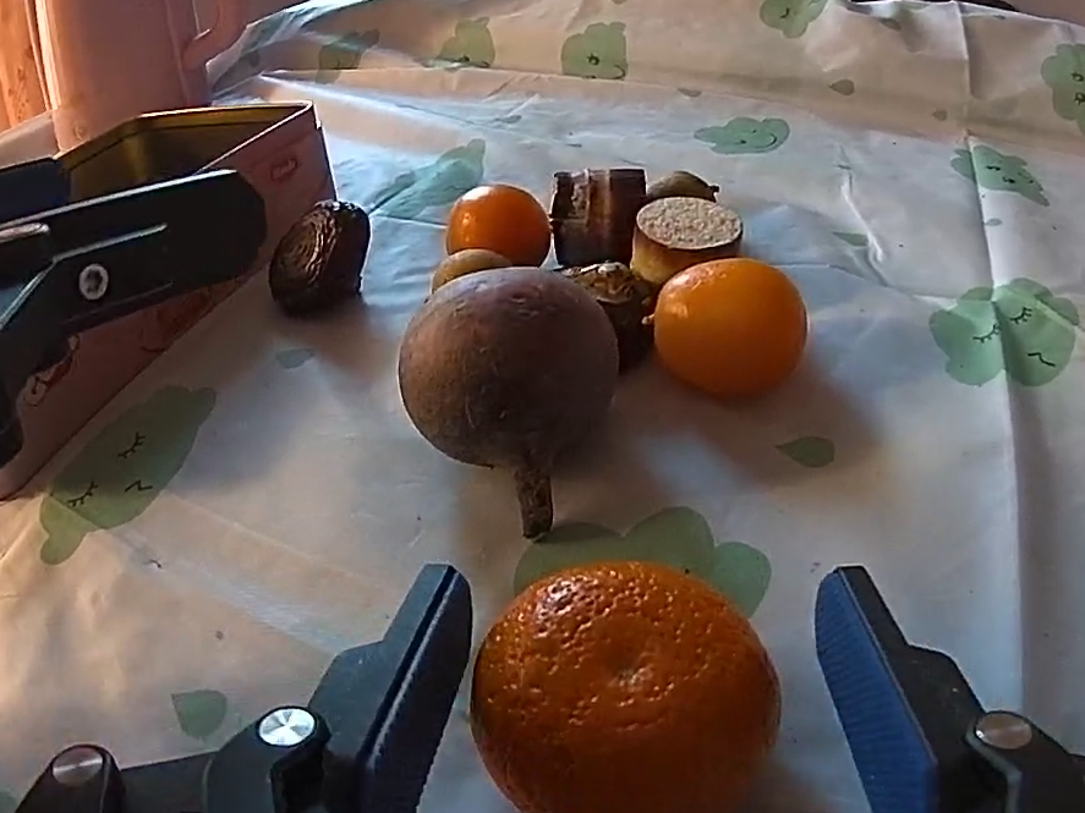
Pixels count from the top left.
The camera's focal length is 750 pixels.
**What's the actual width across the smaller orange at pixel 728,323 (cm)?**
~3.8 centimetres

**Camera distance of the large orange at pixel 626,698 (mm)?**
~94 millimetres

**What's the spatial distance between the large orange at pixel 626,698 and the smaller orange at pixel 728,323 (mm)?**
~106 millimetres

